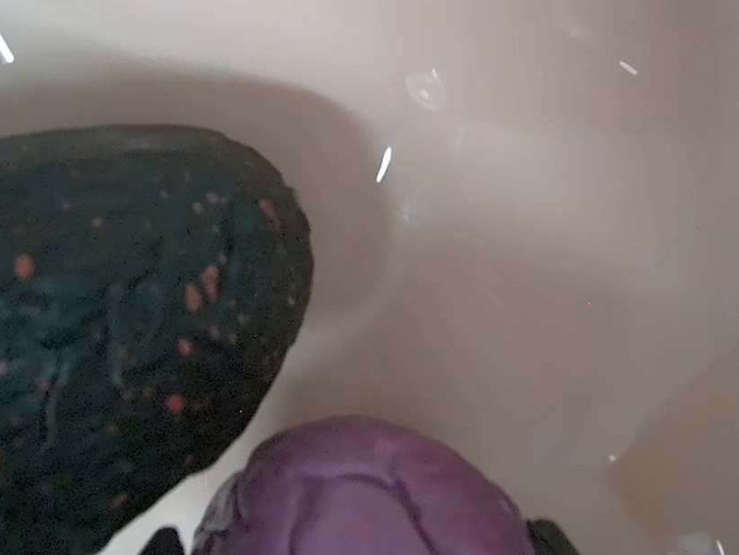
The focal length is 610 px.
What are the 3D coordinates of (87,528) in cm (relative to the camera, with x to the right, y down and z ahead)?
(-3.3, 2.7, 7.4)

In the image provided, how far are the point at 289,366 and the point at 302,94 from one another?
4.6 cm

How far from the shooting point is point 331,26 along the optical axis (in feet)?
0.317

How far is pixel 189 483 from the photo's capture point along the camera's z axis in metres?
0.113

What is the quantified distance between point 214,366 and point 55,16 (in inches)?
2.05

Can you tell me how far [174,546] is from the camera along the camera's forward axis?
3.53 inches

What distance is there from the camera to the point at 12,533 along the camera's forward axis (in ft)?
0.217

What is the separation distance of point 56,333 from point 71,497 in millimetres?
19

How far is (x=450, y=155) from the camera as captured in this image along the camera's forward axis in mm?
111

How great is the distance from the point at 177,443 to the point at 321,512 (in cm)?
1.9

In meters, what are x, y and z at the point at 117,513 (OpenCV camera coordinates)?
(-0.031, 0.026, 0.076)

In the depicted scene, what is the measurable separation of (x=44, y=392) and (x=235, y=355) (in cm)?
2.4

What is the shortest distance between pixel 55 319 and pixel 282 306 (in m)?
0.032

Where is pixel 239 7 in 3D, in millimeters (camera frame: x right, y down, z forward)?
(-20, -39, 89)

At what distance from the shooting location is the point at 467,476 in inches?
3.35

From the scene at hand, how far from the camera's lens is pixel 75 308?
0.062 meters

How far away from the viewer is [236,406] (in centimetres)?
8.5

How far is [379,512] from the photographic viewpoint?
0.253 feet
